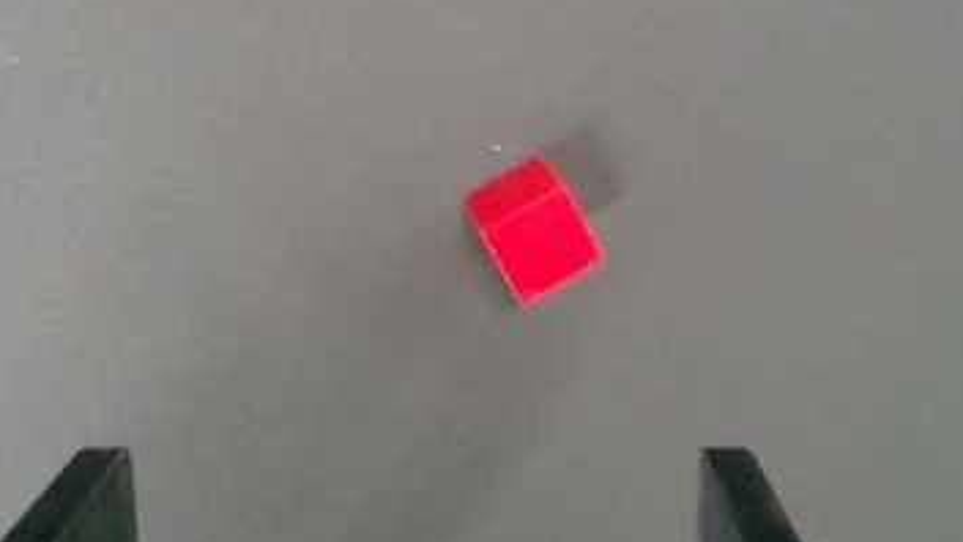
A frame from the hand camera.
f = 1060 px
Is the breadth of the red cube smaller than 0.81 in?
no
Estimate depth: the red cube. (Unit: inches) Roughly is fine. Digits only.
15
